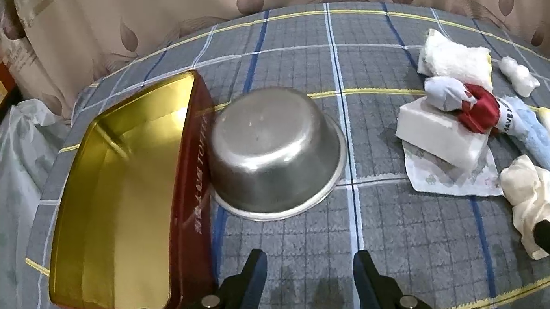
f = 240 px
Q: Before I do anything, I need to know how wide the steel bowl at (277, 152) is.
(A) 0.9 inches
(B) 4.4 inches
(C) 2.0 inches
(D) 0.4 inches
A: (B) 4.4 inches
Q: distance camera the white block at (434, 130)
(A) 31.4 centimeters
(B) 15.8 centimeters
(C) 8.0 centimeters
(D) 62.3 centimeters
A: (B) 15.8 centimeters
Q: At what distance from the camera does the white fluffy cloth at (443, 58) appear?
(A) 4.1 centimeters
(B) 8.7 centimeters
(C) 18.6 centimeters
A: (C) 18.6 centimeters
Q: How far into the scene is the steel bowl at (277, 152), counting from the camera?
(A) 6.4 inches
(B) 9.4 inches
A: (A) 6.4 inches
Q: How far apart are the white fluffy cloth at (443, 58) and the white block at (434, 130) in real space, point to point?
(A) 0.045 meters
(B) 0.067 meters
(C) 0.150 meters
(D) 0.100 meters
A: (D) 0.100 meters
